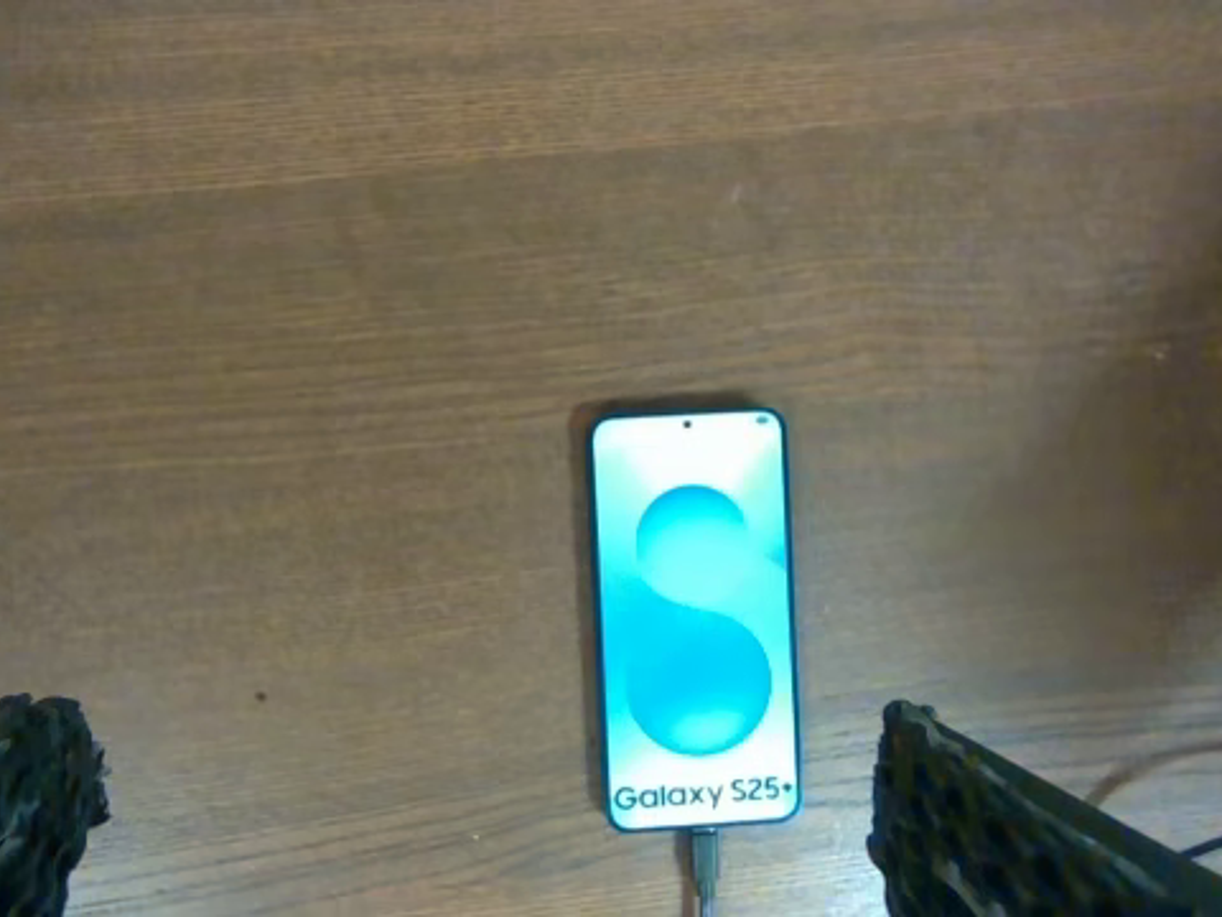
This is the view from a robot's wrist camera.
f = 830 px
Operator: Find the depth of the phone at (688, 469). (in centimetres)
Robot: About 31.1 centimetres.
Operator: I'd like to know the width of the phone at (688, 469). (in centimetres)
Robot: Maybe 7.4 centimetres.
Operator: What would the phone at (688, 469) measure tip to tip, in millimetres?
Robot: Roughly 156 millimetres.
